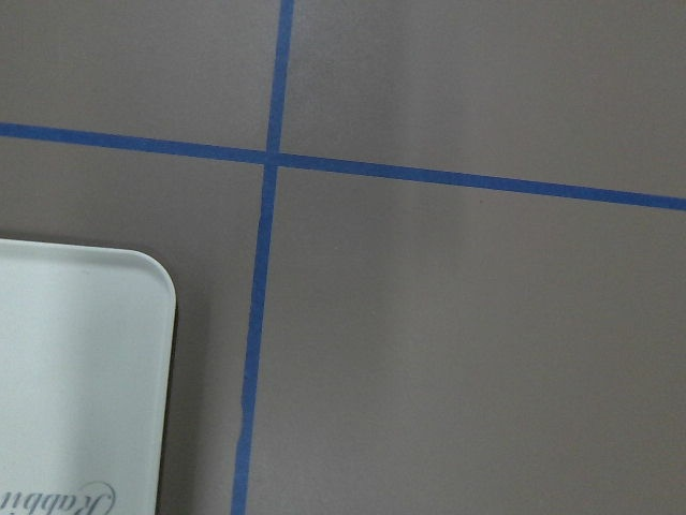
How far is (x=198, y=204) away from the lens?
36.3 cm

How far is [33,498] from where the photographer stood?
0.333 meters

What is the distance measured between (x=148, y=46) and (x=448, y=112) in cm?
23.2

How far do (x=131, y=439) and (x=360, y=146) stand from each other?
267 millimetres

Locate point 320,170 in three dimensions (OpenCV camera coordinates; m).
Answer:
(-0.017, -0.066, 0.374)

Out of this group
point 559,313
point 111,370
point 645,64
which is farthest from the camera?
point 645,64

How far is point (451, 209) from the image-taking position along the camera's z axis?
1.250ft

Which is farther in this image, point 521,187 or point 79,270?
point 521,187

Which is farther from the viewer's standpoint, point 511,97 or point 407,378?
point 511,97

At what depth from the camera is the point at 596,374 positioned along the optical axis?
0.381 m

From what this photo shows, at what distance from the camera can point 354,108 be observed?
380 millimetres

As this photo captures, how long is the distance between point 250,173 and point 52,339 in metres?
0.181

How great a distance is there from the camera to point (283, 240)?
36.7 centimetres

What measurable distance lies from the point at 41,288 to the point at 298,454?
216 mm

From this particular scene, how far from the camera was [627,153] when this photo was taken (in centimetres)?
39.9

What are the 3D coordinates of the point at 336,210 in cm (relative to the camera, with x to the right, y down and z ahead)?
(-0.5, -3.5, 37.2)

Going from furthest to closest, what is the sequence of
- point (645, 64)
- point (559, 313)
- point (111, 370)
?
point (645, 64) → point (559, 313) → point (111, 370)

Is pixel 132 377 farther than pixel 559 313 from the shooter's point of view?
No

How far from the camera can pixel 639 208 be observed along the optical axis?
1.300 ft

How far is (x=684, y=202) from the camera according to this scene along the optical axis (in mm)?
399

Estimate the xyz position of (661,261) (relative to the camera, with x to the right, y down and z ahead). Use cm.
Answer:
(25.5, 0.3, 39.4)

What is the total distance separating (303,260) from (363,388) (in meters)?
0.104

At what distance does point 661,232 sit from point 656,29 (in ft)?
0.563
